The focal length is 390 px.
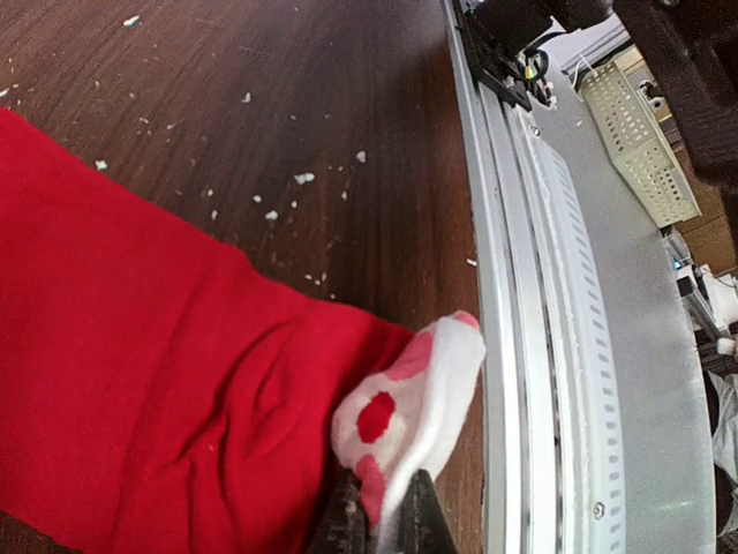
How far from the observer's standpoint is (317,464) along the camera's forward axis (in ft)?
0.291

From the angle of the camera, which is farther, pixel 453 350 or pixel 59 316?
pixel 453 350

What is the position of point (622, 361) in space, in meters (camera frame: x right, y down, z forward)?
(0.176, 0.054, 0.241)

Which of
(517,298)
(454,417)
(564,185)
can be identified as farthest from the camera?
(564,185)

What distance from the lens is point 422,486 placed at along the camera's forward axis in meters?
0.076

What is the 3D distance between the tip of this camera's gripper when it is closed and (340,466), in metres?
0.014

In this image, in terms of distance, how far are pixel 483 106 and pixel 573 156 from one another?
146 mm

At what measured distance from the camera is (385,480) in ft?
0.251

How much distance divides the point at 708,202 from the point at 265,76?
268.6cm

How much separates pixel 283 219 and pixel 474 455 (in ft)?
0.360

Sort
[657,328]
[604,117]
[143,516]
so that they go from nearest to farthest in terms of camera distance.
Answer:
[143,516]
[657,328]
[604,117]

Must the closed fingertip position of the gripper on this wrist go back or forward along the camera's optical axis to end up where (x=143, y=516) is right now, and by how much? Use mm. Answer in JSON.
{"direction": "back", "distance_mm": 29}

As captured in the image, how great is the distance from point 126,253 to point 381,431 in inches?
2.99

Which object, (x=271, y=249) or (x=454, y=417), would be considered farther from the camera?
(x=271, y=249)

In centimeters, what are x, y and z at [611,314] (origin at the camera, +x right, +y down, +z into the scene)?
(17.3, 2.0, 25.4)

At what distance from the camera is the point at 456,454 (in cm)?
13.0

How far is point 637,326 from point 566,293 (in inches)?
5.33

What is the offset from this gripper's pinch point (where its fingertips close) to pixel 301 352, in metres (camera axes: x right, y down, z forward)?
(-0.021, -0.035, 0.006)

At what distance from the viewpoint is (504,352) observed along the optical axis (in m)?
0.166

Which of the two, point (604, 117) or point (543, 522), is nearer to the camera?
point (543, 522)

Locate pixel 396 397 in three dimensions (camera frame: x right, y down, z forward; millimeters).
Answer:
(4, 27, 92)

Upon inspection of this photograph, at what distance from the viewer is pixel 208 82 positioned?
122mm

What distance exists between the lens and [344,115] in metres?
0.159

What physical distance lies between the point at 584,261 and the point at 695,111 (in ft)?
0.733

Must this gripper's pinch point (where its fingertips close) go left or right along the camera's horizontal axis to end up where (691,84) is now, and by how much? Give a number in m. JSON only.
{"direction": "right", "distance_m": 0.059}

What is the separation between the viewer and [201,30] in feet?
0.421

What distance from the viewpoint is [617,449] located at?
0.199m
